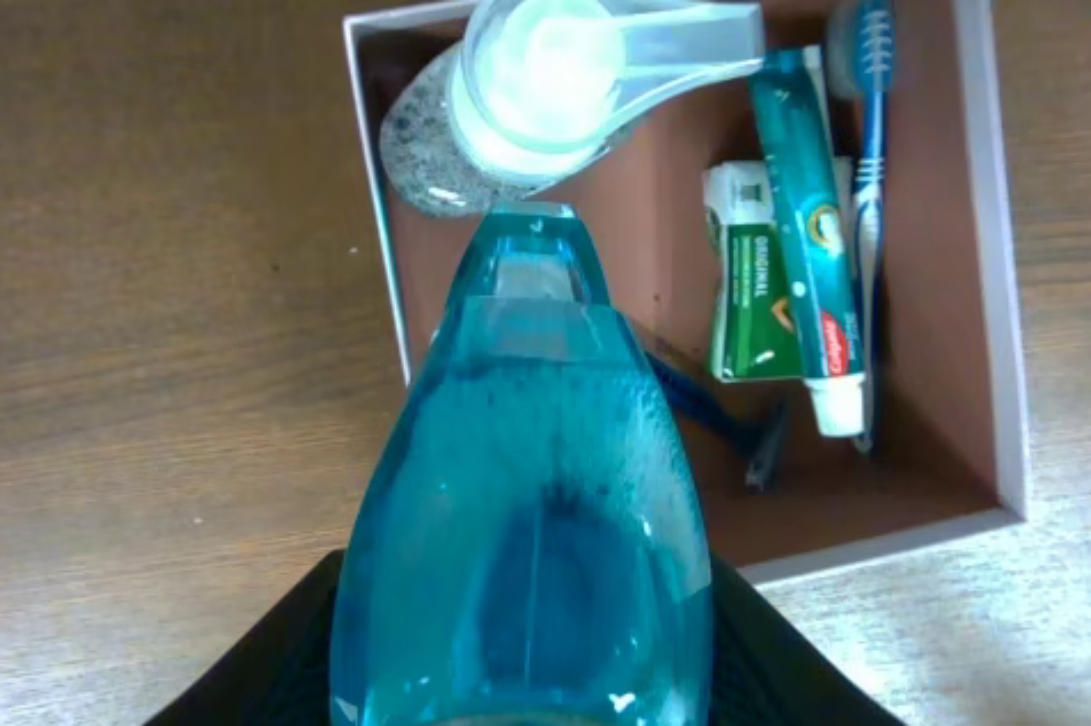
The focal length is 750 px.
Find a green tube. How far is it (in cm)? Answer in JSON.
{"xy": [787, 99], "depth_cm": 27.4}
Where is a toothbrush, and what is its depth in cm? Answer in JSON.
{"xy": [862, 21], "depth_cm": 26.3}
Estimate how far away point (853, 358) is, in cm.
27.3
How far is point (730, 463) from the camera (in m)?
0.324
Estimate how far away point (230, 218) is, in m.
0.302
